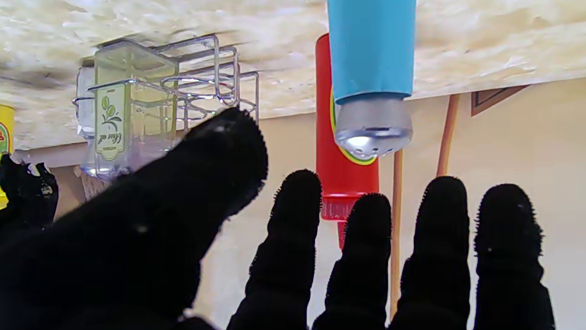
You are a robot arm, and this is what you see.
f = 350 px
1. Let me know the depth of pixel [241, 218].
22 inches
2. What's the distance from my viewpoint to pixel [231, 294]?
22 inches
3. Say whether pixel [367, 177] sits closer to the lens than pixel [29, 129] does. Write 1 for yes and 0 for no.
1
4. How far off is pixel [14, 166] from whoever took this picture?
13 inches
